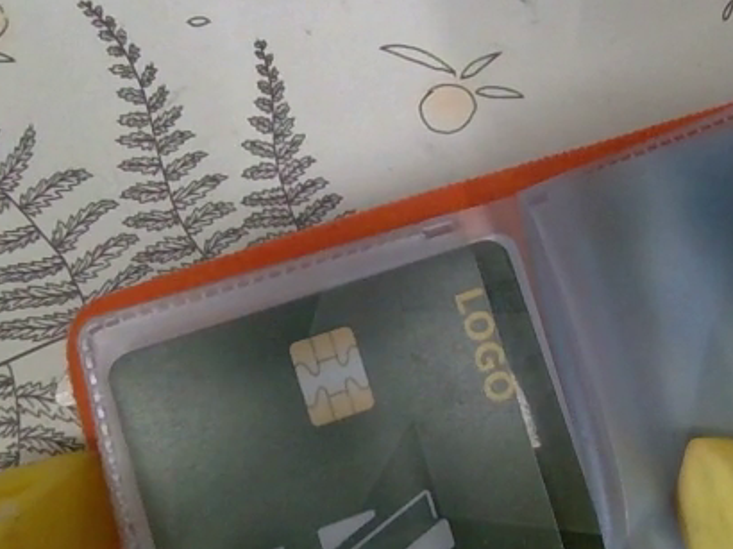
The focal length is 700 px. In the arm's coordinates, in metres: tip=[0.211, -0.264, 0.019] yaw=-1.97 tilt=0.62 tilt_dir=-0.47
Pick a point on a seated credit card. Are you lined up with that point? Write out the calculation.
Seated credit card: at (354, 465)
Spot straight below the gripper: (396, 481)
Gap right in the picture ≈ -0.006 m
Gap up in the picture ≈ 0.004 m
Picture right, in the arm's axes = (cos(yaw), sin(yaw)) = (cos(-1.97), sin(-1.97)) = (-0.389, -0.921)
Picture up, in the arm's axes = (-sin(yaw), cos(yaw)) = (0.921, -0.389)
Move = gap right × picture right + gap up × picture up = -0.006 × (-0.389, -0.921) + 0.004 × (0.921, -0.389) = (0.006, 0.004) m
Goal = tip + move = (0.211, -0.264) + (0.006, 0.004) = (0.217, -0.260) m
Distance to move = √(0.006² + 0.004²) = 0.007 m
Lined up (within 0.02 m)? 0.007 < 0.02, so yes
